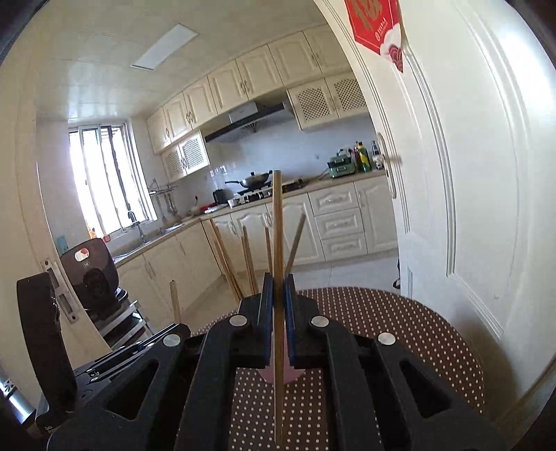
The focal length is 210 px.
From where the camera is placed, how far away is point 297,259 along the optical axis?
1.995m

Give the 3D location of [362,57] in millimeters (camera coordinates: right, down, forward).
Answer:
(276, -557, 498)

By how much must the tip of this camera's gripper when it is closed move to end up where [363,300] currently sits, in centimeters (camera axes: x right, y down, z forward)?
(16.9, 10.8, 25.7)

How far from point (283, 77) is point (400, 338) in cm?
201.3

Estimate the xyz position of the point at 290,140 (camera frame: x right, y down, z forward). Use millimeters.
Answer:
(130, -906, 2118)

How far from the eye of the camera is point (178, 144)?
2.241m

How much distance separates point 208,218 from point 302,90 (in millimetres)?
1574

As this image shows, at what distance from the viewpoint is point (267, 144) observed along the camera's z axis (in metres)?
2.204

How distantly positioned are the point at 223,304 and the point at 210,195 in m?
1.408

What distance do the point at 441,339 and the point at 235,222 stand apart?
1.959 metres

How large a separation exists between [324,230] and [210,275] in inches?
48.60

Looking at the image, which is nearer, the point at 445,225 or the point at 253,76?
the point at 445,225

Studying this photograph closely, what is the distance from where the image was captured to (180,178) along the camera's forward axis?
260.1 cm

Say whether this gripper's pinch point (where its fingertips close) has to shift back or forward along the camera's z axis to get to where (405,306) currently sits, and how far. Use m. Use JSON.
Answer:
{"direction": "forward", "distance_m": 0.191}

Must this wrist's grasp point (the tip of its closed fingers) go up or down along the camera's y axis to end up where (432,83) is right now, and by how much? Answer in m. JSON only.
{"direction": "up", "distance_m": 0.296}

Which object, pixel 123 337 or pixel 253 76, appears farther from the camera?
pixel 253 76

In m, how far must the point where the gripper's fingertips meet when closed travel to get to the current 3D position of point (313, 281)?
1.730

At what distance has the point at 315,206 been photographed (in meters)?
1.769

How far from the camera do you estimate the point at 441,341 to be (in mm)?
213

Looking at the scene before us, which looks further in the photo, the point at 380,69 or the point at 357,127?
the point at 357,127

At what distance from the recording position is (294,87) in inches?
66.47

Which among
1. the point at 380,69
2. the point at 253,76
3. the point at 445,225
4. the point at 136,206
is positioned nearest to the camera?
the point at 445,225

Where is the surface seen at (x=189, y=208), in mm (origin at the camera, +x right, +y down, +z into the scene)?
(-1180, -248, 2708)

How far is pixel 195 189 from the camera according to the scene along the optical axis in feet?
8.782

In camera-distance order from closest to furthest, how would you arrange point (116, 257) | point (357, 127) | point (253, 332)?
point (253, 332) < point (116, 257) < point (357, 127)

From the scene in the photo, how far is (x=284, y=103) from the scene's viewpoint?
5.348 ft

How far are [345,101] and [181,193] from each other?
2236mm
